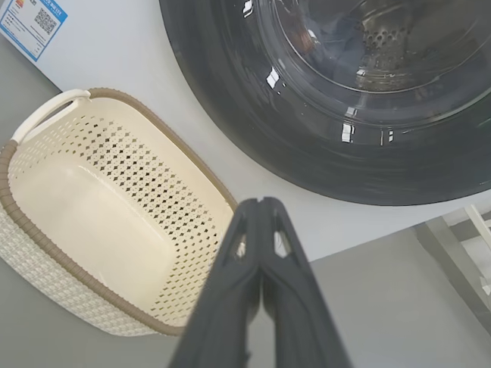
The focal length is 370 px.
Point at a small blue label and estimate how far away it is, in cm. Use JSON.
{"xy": [33, 17], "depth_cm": 45.0}
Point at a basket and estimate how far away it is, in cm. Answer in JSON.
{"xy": [107, 212], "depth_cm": 52.6}
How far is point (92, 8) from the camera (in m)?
0.43
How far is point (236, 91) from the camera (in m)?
0.41
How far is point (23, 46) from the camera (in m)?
0.48
